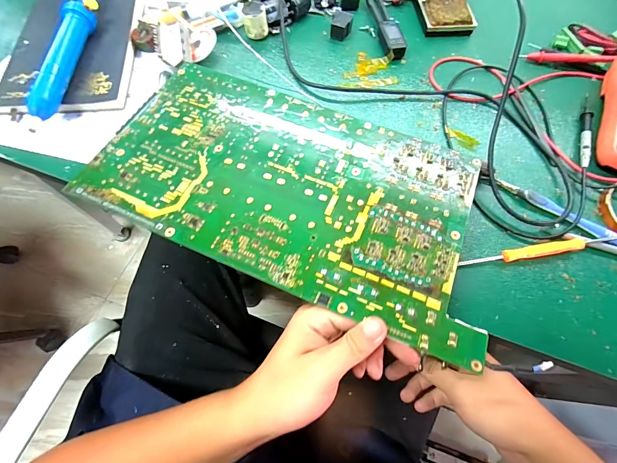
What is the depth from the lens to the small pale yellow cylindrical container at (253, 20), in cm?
41.8
